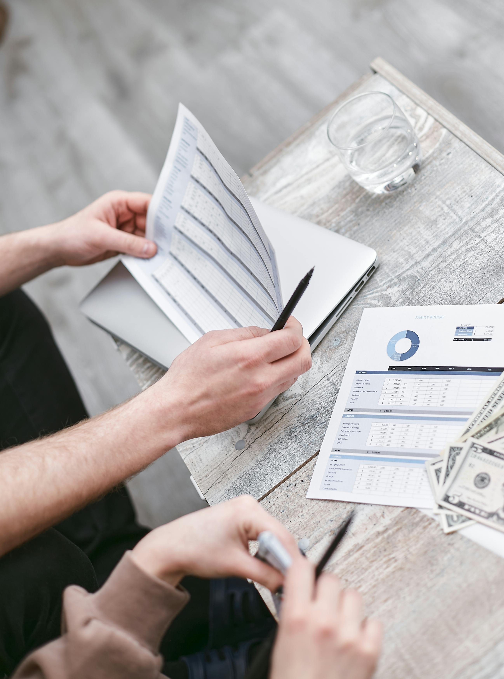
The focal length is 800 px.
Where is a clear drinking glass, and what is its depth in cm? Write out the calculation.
Pixel: (375, 142)
Opposite edges: (349, 100), (402, 185)
Span in the image = sqrt((402 - 349)**2 + (185 - 100)**2) = 100 px
True span ~ 10.6 cm
Distance = focal length * true span / span in the image = 800 * 10.6 / 100 = 84.8 cm
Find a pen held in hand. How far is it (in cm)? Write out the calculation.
Pixel: (293, 301)
Opposite edges: (272, 332), (314, 266)
Span in the image = sqrt((314 - 272)**2 + (332 - 266)**2) = 78 px
True span ~ 6.8 cm
Distance = focal length * true span / span in the image = 800 * 6.8 / 78 = 69.7 cm
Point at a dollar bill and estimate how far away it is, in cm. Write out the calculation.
Pixel: (435, 483)
Opposite edges: (431, 460), (453, 530)
Span in the image = sqrt((453 - 431)**2 + (530 - 460)**2) = 73 px
True span ~ 6.0 cm
Distance = focal length * true span / span in the image = 800 * 6.0 / 73 = 65.8 cm
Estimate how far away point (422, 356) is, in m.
0.72
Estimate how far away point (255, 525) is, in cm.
61.4
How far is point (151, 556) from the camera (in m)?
0.64
